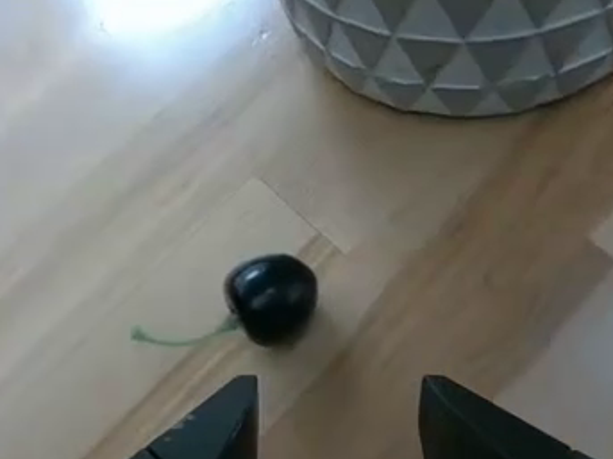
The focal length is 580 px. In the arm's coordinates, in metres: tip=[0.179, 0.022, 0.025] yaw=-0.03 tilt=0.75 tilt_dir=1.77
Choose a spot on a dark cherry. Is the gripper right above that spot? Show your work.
Dark cherry: pixel (270, 299)
Going straight down, the gripper lands at: (372, 440)
Offset right in the picture ≈ -0.023 m
Offset up in the picture ≈ 0.033 m
Picture right, in the arm's axes = (cos(yaw), sin(yaw)) = (cos(-0.03), sin(-0.03)) = (1.000, -0.030)
Picture up, in the arm's axes = (-sin(yaw), cos(yaw)) = (0.030, 1.000)
Move = offset right * picture right + offset up * picture up = -0.023 * (1.000, -0.030) + 0.033 * (0.030, 1.000) = (-0.022, 0.034) m
Goal = tip + move = (0.179, 0.022) + (-0.022, 0.034) = (0.157, 0.056) m
Distance to move = sqrt((-0.022)^2 + 0.034^2) = 0.040 m
Lined up (within 0.02 m)? 0.040 >= 0.02, so no
